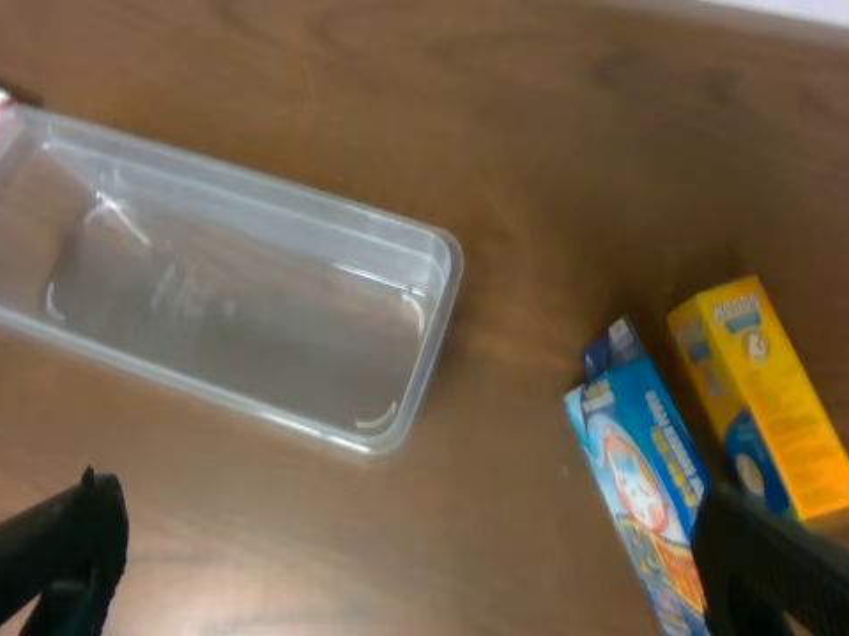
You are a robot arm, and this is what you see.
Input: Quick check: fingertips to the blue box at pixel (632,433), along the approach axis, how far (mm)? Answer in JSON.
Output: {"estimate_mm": 173}
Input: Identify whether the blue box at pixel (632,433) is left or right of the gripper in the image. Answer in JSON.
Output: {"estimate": "right"}
